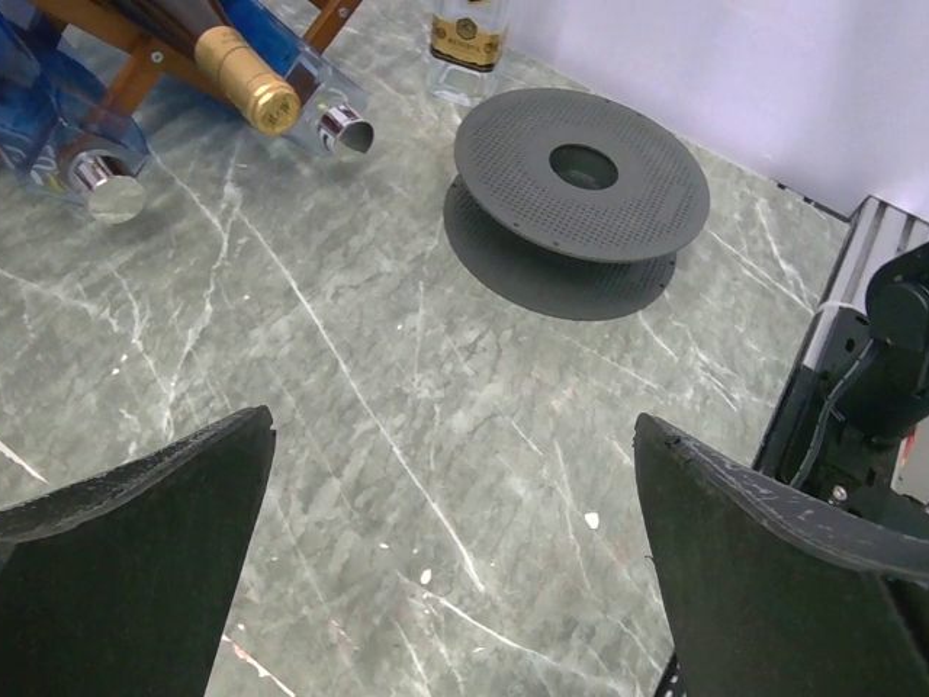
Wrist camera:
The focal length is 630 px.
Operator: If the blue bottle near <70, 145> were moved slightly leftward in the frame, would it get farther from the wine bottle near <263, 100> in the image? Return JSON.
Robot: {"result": "yes"}
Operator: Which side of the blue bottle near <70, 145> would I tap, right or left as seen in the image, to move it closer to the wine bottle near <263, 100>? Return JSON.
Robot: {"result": "left"}
